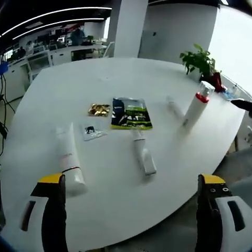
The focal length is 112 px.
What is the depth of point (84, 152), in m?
0.233
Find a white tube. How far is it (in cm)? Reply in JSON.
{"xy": [67, 155], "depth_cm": 19.3}
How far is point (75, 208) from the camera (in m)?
0.144
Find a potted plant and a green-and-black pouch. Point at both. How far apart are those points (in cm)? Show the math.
Potted plant: pixel (200, 62), depth: about 70.5 cm
Green-and-black pouch: pixel (130, 113), depth: about 35.0 cm
Gap in the image plane: about 79.2 cm
Depth gap = 70.5 - 35.0 = 35.5 cm
Total distance = sqrt(gap in the image plane^2 + depth gap^2) = sqrt(79.2^2 + 35.5^2) = 86.8 cm
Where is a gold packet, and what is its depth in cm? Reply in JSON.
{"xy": [99, 108], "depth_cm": 35.0}
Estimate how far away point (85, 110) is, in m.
0.335
